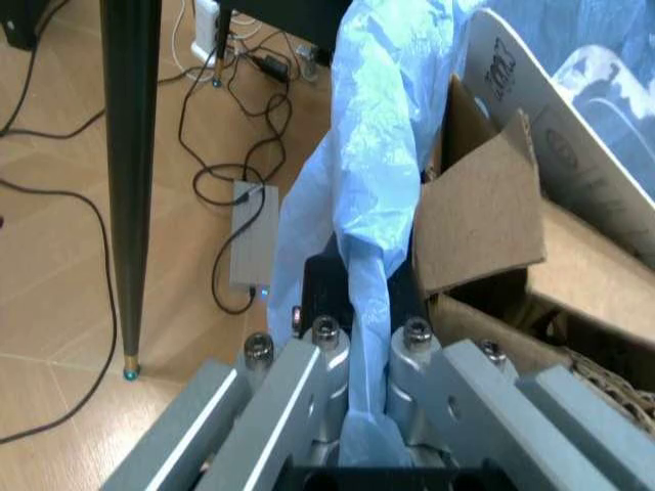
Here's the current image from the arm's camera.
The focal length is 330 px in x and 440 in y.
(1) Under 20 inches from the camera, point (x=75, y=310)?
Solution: No
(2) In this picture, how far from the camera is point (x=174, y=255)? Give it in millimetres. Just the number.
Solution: 869
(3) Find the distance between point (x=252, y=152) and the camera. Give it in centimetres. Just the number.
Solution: 107.8
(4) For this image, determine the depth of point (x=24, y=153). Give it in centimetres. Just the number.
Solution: 84.6
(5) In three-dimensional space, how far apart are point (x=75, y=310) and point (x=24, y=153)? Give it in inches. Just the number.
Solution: 14.4
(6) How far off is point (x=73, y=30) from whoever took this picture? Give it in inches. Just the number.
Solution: 40.5
